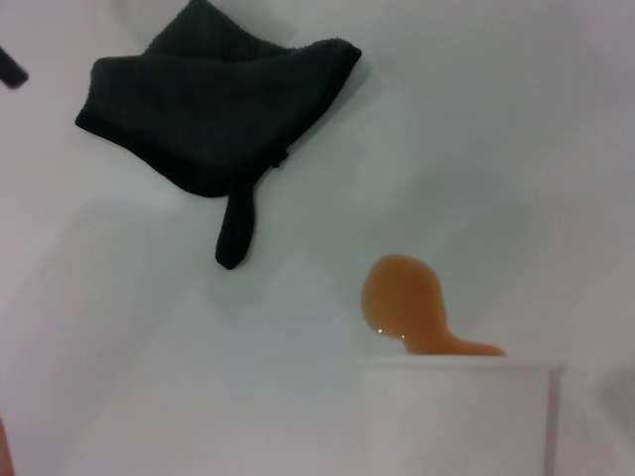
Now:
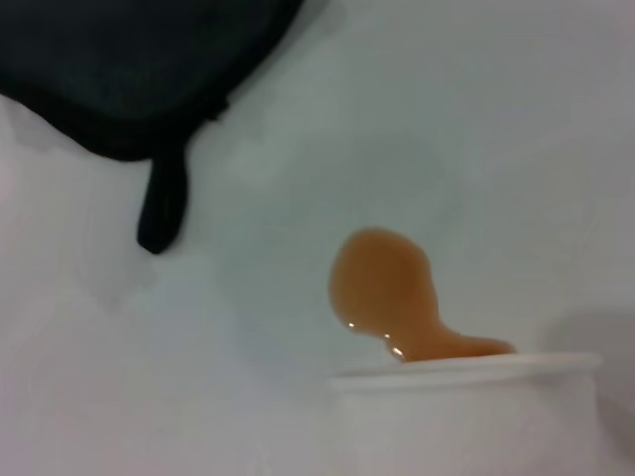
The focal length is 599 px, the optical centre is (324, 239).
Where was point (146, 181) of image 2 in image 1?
[224, 213]
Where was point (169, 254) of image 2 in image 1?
[240, 269]
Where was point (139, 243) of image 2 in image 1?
[217, 260]
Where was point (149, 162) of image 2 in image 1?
[226, 198]
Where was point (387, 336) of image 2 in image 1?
[403, 337]
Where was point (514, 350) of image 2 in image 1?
[503, 353]
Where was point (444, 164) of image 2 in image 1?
[454, 206]
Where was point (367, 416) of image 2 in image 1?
[387, 399]
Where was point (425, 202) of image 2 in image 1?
[438, 236]
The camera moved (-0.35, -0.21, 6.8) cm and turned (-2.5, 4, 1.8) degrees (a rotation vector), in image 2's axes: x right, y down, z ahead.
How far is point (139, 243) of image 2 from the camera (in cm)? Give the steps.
In image 1: (217, 260)
Lens distortion: small
Corrected for the turn = (217, 260) rotated by (2.5, -4, -1.8) degrees = (174, 238)
Shift in x = 174 - 139 = 35 px
Pixels from centre = 174 - 324 = -150 px
Depth = (focal length * move right - pixels from centre * move ahead) / shift = (599 * (-0.35) - (-150) * 6.8) / 35 = (-209.65 - (-1020)) / 35 = 810.35 / 35 = 23.2 cm
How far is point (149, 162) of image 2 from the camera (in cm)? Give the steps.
In image 1: (226, 198)
Lens distortion: small
Corrected for the turn = (226, 198) rotated by (2.5, -4, -1.8) degrees = (180, 175)
Shift in x = 180 - 149 = 31 px
Pixels from centre = 180 - 324 = -144 px
Depth = (focal length * move right - pixels from centre * move ahead) / shift = (599 * (-0.35) - (-144) * 6.8) / 31 = (-209.65 - (-979.2)) / 31 = 769.55 / 31 = 24.8 cm
